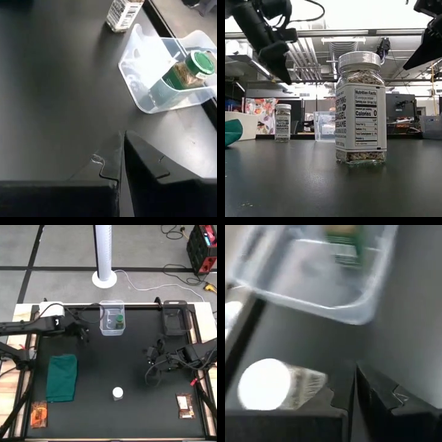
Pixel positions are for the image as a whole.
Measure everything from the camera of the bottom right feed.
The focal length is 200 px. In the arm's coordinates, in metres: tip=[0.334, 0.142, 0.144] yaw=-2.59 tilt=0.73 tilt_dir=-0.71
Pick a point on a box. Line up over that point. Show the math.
Box: at (316, 273)
Where the gripper would land: (376, 387)
Error right in the picture ≈ -0.081 m
Error up in the picture ≈ 0.176 m
Picture right, in the arm's axes = (cos(yaw), sin(yaw)) = (cos(-2.59), sin(-2.59)) = (-0.852, -0.524)
Picture up, in the arm's axes = (-sin(yaw), cos(yaw)) = (0.524, -0.852)
Move = error right * picture right + error up * picture up = -0.081 * (-0.852, -0.524) + 0.176 * (0.524, -0.852) = (0.161, -0.108) m
New position = tip + move = (0.334, 0.142) + (0.161, -0.108) = (0.495, 0.034) m
Distance to move = sqrt(0.161^2 + (-0.108)^2) = 0.194 m
Lined up before moving (within 0.02 m)? 0.194 >= 0.02, so no
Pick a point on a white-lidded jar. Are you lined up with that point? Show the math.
White-lidded jar: at (276, 383)
Where the gripper would land: (376, 387)
Error right in the picture ≈ -0.073 m
Error up in the picture ≈ -0.003 m
Picture right, in the arm's axes = (cos(yaw), sin(yaw)) = (cos(-2.59), sin(-2.59)) = (-0.852, -0.524)
Picture up, in the arm's axes = (-sin(yaw), cos(yaw)) = (0.524, -0.852)
Move = error right * picture right + error up * picture up = -0.073 * (-0.852, -0.524) + (-0.003) * (0.524, -0.852) = (0.061, 0.041) m
New position = tip + move = (0.334, 0.142) + (0.061, 0.041) = (0.395, 0.183) m
Distance to move = sqrt(0.061^2 + 0.041^2) = 0.073 m
Lined up (within 0.02 m)? 0.073 >= 0.02, so no
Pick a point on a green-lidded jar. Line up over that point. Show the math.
Green-lidded jar: at (344, 243)
Where the gripper would land: (376, 387)
Error right in the picture ≈ -0.023 m
Error up in the picture ≈ 0.165 m
Picture right, in the arm's axes = (cos(yaw), sin(yaw)) = (cos(-2.59), sin(-2.59)) = (-0.852, -0.524)
Picture up, in the arm's axes = (-sin(yaw), cos(yaw)) = (0.524, -0.852)
Move = error right * picture right + error up * picture up = -0.023 * (-0.852, -0.524) + 0.165 * (0.524, -0.852) = (0.106, -0.129) m
New position = tip + move = (0.334, 0.142) + (0.106, -0.129) = (0.440, 0.013) m
Distance to move = sqrt(0.106^2 + (-0.129)^2) = 0.167 m
Lined up before moving (within 0.02 m)? 0.167 >= 0.02, so no
